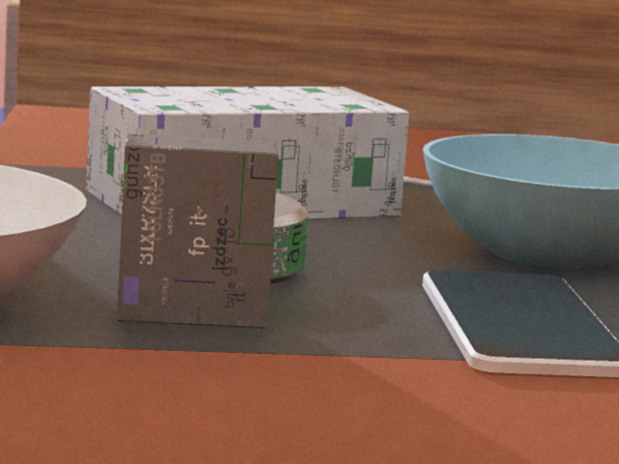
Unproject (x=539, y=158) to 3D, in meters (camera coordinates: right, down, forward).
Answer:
(0.137, -0.044, 1.103)

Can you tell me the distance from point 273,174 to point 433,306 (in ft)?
0.411

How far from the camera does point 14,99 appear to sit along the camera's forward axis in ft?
12.513

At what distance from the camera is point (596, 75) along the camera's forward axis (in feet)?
4.999

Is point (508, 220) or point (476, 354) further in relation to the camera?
point (508, 220)

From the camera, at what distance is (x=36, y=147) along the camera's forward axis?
1.251 metres

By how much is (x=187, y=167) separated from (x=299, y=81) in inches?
26.97

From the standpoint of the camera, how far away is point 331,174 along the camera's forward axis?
1.088 metres

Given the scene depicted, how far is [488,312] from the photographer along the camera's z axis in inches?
34.73

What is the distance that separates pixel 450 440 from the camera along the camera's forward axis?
72.5cm

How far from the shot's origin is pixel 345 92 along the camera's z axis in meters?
1.157

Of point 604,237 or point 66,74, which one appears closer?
point 604,237

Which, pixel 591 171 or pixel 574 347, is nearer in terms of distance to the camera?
pixel 574 347

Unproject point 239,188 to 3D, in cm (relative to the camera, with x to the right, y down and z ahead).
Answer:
(-3.2, -2.0, 84.3)

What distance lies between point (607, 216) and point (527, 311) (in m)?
0.106

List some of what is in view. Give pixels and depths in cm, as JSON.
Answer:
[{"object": "bowl", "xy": [531, 208], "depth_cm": 96.9}, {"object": "phone", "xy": [522, 325], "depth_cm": 86.5}]

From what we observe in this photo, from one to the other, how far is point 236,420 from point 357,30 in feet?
2.675

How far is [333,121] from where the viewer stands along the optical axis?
1.081 m
